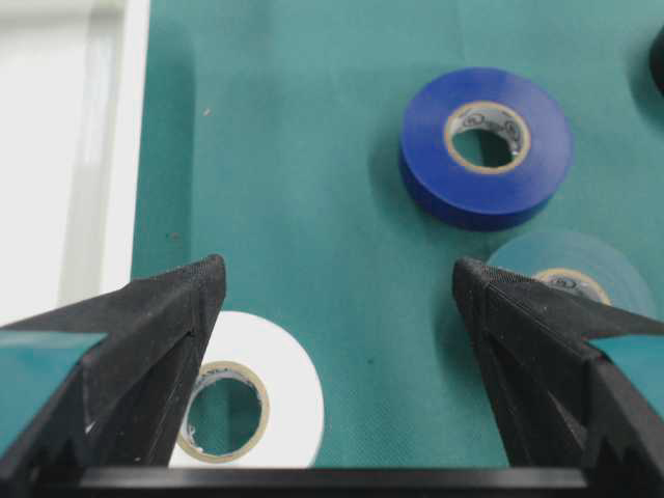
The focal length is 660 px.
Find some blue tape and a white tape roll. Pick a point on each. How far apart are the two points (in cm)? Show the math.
Blue tape: pixel (475, 197), depth ≈ 27.5 cm
White tape roll: pixel (250, 350), depth ≈ 24.9 cm
Offset in the image plane ≈ 10.9 cm
Depth offset = 27.5 - 24.9 = 2.6 cm
Total distance = sqrt(offset in the image plane^2 + depth offset^2) = sqrt(10.9^2 + 2.6^2) = 11.2 cm
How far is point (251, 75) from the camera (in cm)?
32.2
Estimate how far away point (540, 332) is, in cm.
11.0
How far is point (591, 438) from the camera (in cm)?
9.3
